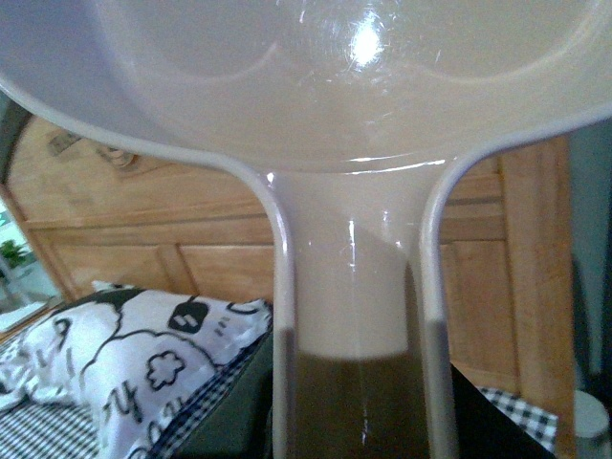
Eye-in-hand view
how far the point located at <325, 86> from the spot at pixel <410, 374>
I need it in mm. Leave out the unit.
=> 107
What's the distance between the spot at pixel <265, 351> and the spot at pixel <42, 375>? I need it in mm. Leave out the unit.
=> 899
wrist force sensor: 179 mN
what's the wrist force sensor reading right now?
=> the wrist force sensor reads 179 mN.
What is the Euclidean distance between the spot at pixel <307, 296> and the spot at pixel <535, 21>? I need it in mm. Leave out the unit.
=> 133
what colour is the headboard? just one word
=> brown
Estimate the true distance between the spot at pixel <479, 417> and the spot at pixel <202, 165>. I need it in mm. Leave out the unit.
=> 75
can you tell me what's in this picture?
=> a big shiny cream-tan object with a narrow stem fills the front of the view, with a bed behind it that has a wooden headboard, a cartoon-print pillow and checkered bedding.
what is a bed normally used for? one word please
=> sleeping
